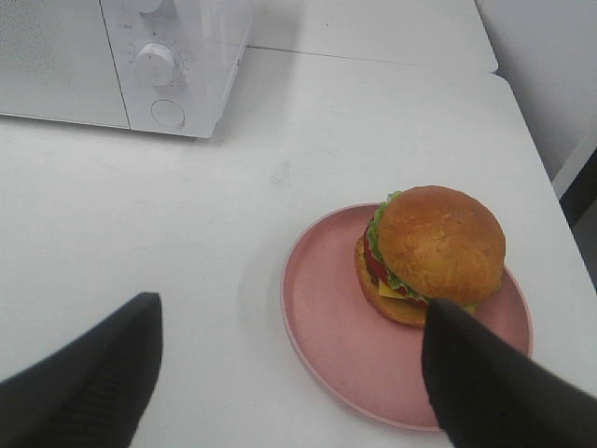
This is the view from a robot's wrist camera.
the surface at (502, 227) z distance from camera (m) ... 0.475
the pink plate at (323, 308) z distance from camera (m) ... 0.393
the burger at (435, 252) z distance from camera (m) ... 0.335
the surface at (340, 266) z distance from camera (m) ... 0.423
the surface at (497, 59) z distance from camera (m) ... 0.771
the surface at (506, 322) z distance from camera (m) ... 0.391
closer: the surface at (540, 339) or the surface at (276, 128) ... surface at (540, 339)
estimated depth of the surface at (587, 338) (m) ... 0.394
